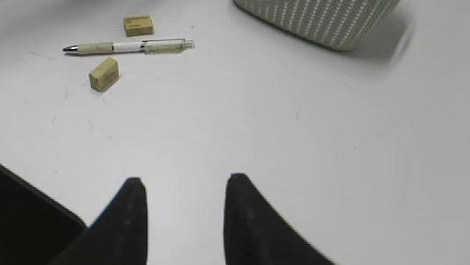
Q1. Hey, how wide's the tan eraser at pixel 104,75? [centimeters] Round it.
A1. That'd be about 3 centimetres.

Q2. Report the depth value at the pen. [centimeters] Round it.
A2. I'd estimate 49 centimetres.

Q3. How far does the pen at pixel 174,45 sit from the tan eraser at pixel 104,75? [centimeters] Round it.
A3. 9 centimetres

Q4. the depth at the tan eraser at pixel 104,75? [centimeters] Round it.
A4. 44 centimetres, roughly.

